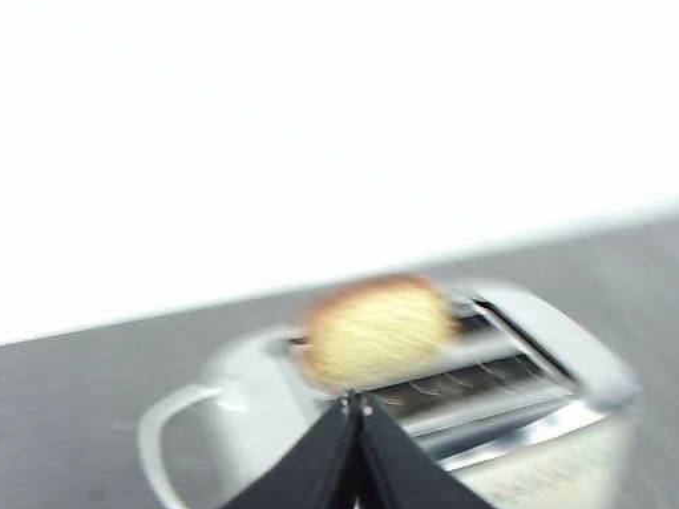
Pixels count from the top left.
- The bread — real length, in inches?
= 3.9
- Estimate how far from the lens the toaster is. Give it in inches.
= 13.7
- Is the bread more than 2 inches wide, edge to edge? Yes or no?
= Yes
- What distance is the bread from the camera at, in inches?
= 15.1
